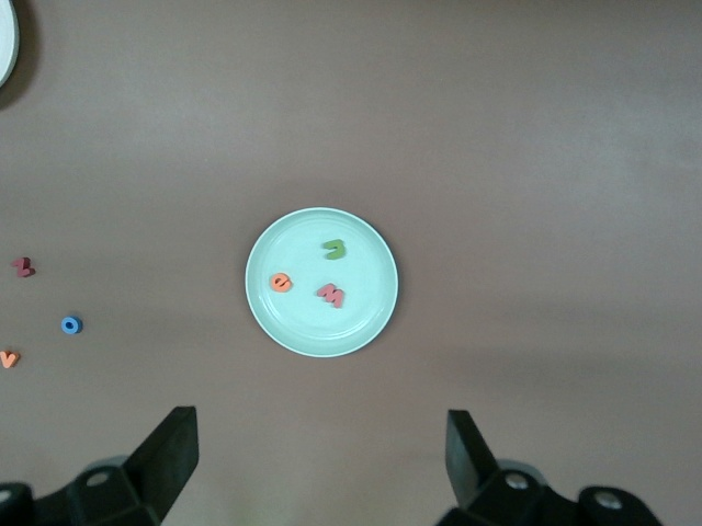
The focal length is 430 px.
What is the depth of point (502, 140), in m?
0.53
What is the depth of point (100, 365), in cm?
61.7
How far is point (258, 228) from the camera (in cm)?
56.7
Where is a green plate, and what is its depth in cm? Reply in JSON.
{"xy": [362, 313], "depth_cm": 57.3}
